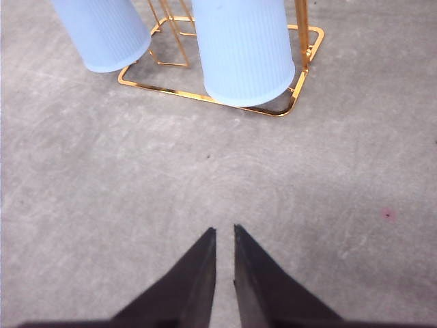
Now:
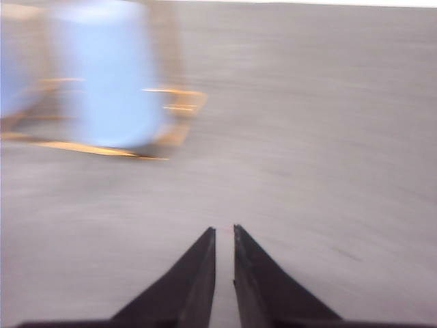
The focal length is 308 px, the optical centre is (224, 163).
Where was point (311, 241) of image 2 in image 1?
out of view
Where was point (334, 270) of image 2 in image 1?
out of view
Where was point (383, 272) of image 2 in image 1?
out of view
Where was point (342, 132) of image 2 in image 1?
out of view
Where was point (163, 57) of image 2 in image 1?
out of view
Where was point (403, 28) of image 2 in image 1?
out of view
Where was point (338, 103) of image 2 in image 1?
out of view
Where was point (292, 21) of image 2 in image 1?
out of view
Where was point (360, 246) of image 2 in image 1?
out of view
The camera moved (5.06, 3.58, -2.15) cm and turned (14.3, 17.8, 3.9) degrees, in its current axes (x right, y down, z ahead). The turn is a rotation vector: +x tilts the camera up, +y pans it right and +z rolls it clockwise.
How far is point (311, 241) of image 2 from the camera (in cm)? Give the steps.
Same point in image 1: out of view, so can't triangulate
Depth: about 24.8 cm
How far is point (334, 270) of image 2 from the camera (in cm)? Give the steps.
Same point in image 1: out of view, so can't triangulate
Depth: about 23.0 cm
